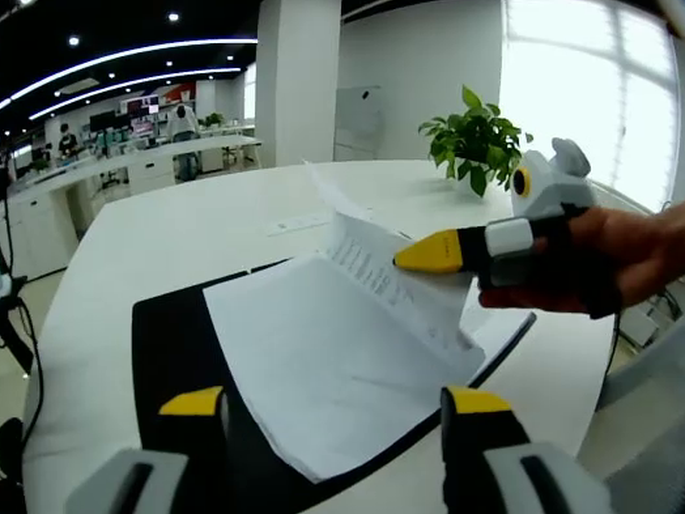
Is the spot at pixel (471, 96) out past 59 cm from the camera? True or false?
true
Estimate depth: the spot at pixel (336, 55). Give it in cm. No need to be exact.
249 cm
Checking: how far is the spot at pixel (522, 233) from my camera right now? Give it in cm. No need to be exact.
15 cm
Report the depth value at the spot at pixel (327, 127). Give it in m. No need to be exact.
2.92 m
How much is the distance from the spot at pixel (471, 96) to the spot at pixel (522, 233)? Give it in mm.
926 mm
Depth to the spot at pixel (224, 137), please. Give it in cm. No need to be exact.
257 cm
